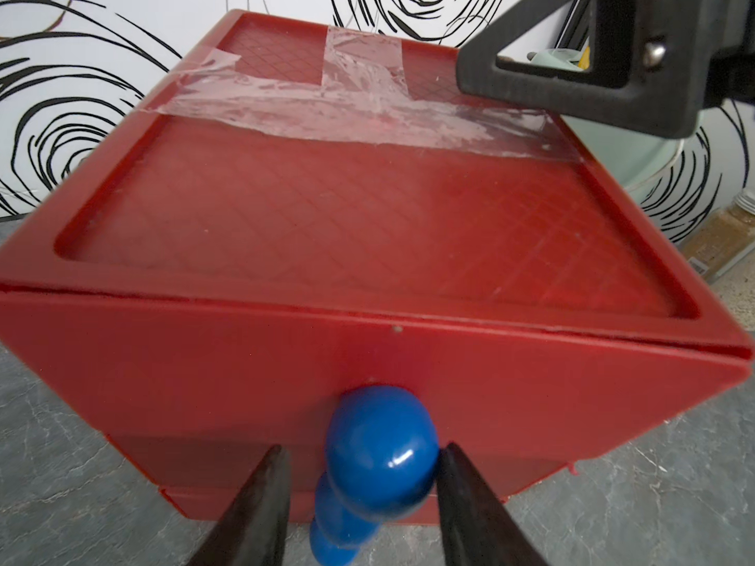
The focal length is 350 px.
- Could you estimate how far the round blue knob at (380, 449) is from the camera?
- Depth: 8.1 cm.
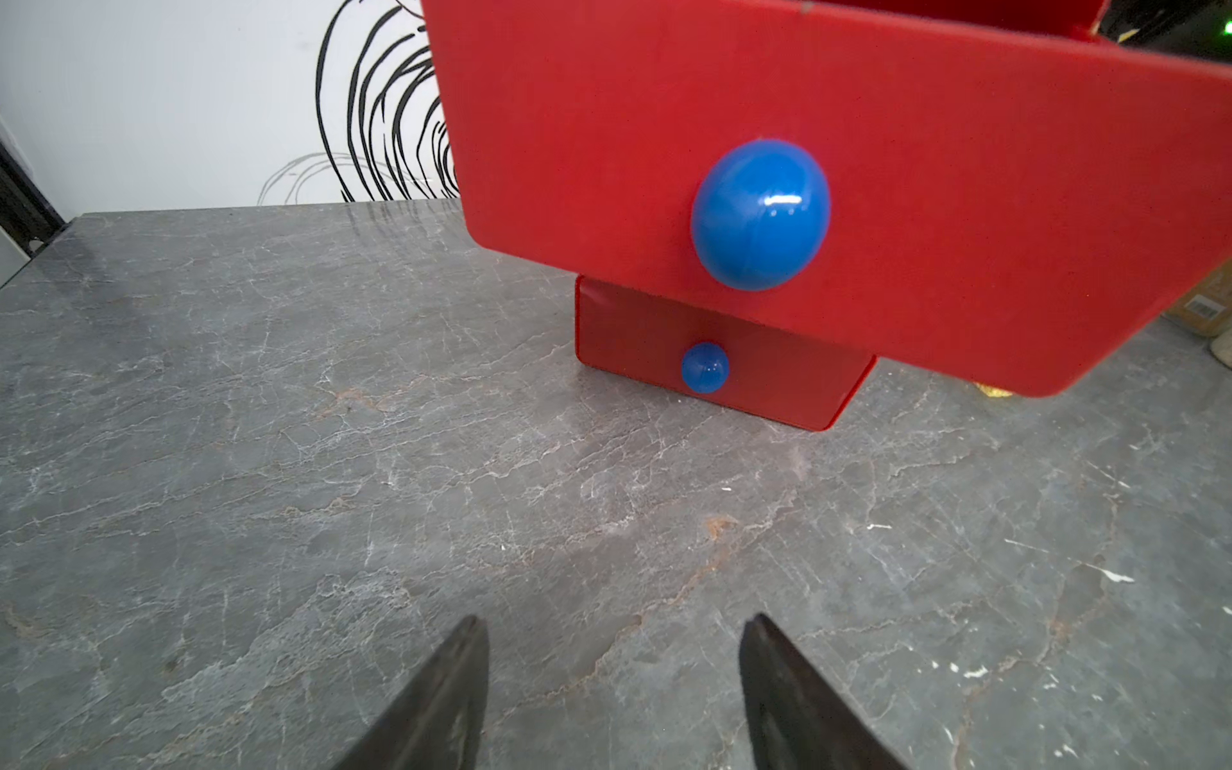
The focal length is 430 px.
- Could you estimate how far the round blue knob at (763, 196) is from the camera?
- Depth: 9.1 cm.
